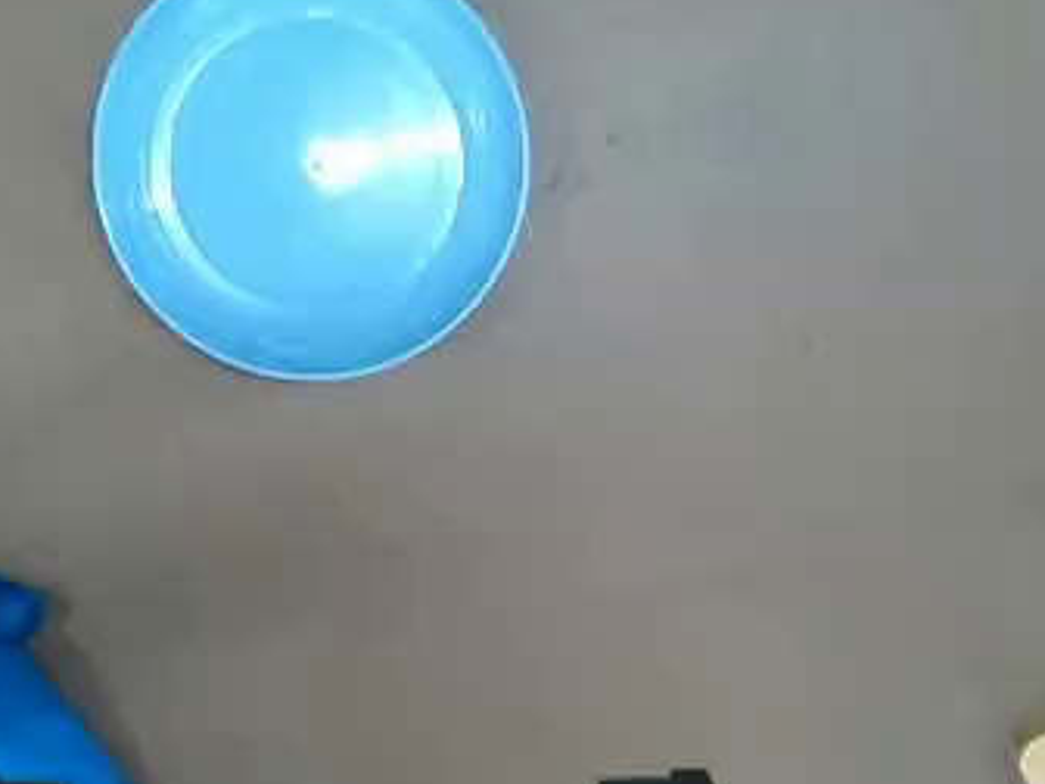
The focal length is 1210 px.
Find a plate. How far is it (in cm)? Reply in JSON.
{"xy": [306, 144], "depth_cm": 56.4}
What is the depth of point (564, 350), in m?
0.586
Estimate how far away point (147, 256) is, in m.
0.561
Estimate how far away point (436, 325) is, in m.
0.561
